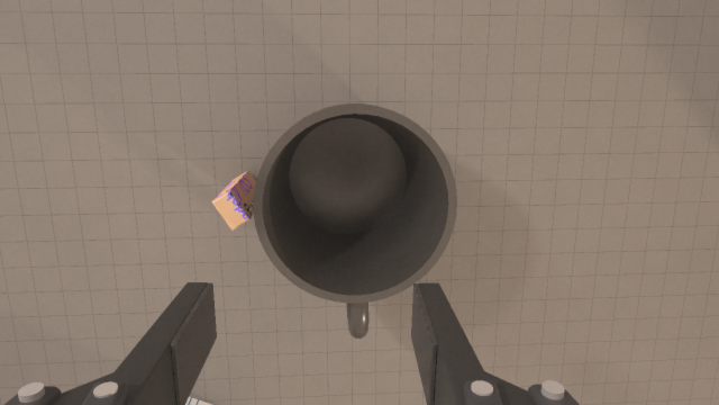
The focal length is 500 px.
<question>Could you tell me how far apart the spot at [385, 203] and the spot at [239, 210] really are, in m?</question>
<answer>0.093</answer>
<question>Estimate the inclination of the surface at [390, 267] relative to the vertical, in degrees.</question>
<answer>2</answer>
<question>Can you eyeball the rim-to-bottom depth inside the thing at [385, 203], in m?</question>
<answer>0.075</answer>
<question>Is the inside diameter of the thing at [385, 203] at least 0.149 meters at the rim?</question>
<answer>nope</answer>
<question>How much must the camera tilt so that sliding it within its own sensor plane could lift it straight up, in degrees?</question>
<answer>76</answer>
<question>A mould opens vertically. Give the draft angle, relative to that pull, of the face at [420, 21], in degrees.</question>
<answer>90</answer>
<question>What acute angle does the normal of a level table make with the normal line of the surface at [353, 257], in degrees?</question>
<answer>84</answer>
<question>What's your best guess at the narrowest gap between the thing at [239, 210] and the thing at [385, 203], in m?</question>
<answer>0.007</answer>
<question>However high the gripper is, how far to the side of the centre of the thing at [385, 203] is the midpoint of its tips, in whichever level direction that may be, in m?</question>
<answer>0.026</answer>
